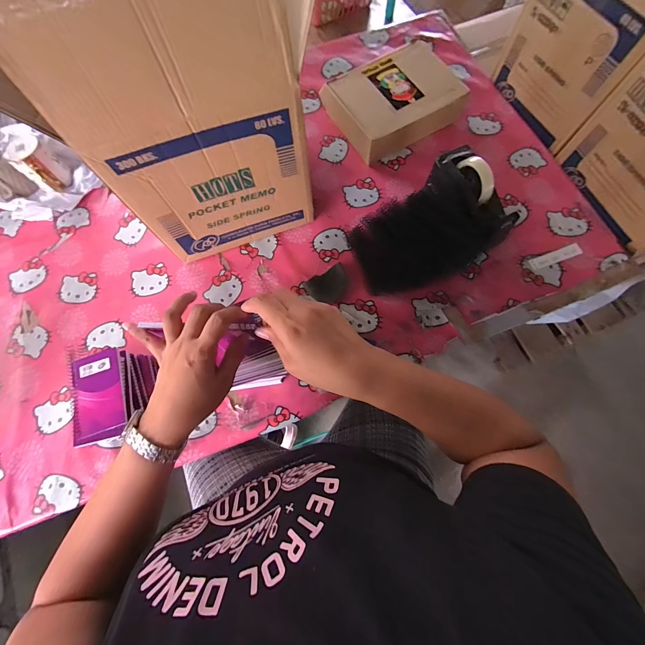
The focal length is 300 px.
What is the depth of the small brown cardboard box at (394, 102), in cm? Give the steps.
Edge pixels: (340, 131), (453, 72)
Actual size ≈ 30.8 cm
Size in pixels = √((453 - 340)² + (131 - 72)²) = 127 px
Depth = focal length · actual size / size in pixels = 300 · 30.8 / 127 = 72.8 cm
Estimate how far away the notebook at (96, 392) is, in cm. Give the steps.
Edge pixels: (98, 352), (100, 442)
Actual size ≈ 15.0 cm
Size in pixels = √((100 - 98)² + (442 - 352)²) = 90 px
Depth = focal length · actual size / size in pixels = 300 · 15.0 / 90 = 50.0 cm
